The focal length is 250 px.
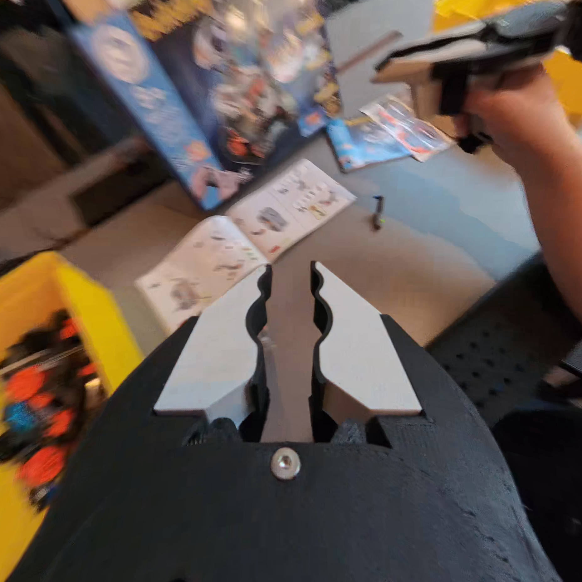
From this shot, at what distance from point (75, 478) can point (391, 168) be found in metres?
0.504

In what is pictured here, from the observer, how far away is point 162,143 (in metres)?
0.340

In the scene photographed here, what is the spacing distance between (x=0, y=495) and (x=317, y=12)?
0.742 m

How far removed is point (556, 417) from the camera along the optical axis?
1.002ft

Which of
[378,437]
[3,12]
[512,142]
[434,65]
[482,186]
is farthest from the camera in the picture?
[3,12]

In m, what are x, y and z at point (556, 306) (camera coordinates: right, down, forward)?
(0.320, 0.018, 0.300)

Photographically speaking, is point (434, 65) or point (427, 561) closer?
point (427, 561)

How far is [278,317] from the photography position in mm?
362

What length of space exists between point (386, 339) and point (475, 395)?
27.9cm

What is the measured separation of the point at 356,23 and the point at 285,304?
0.715 meters

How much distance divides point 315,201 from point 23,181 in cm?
220.7

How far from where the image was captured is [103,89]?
4.908ft

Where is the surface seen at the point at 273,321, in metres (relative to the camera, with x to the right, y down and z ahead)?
(-0.025, 0.043, 0.361)

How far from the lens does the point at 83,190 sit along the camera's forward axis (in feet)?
1.646

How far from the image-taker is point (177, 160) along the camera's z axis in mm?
359

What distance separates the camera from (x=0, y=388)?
365mm

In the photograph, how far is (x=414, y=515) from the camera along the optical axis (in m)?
0.044

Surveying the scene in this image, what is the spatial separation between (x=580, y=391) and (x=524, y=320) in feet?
1.137

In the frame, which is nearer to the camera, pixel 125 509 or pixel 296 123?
pixel 125 509

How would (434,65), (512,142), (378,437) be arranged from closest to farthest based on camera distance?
(378,437)
(434,65)
(512,142)

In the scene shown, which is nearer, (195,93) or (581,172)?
(581,172)

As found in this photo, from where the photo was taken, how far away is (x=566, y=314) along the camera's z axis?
29.6 cm

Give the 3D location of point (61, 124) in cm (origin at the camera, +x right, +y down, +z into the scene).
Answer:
(-110.4, -80.8, 120.9)
